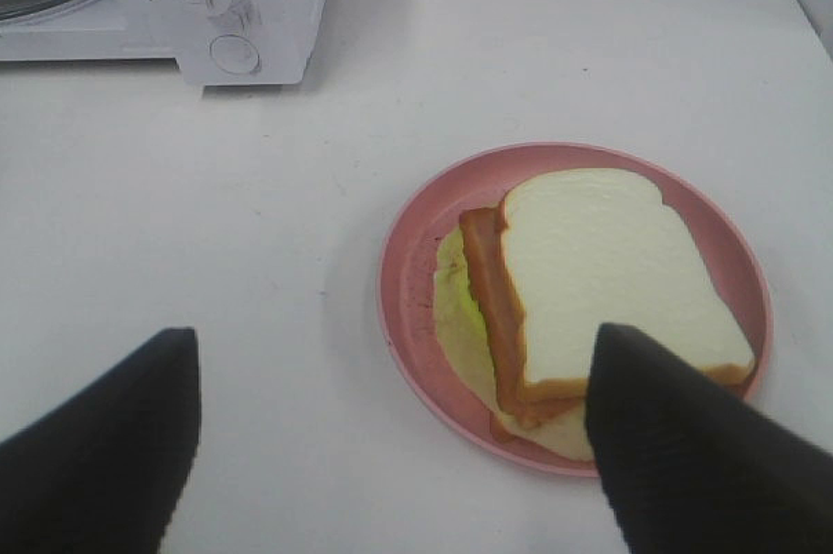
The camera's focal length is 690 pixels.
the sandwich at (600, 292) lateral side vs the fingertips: Right.
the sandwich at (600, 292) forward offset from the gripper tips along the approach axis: 20.1 cm.
